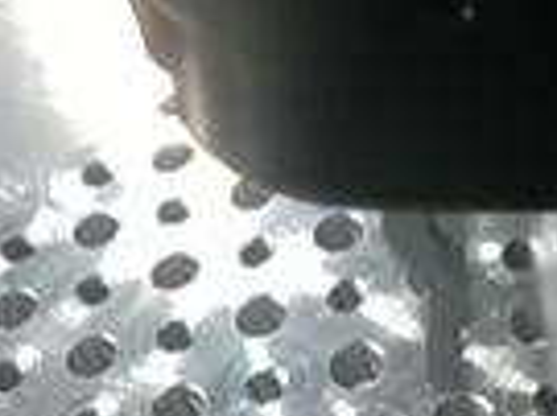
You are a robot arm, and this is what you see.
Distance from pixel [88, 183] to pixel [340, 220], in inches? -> Around 2.0 inches.
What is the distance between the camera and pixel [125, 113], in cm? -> Around 24.5 centimetres.
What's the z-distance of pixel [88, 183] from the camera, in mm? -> Around 234 millimetres.
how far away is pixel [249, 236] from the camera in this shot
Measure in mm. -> Around 214 millimetres.
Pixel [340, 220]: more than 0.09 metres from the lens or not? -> Yes.
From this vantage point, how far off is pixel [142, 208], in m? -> Around 0.226 metres.
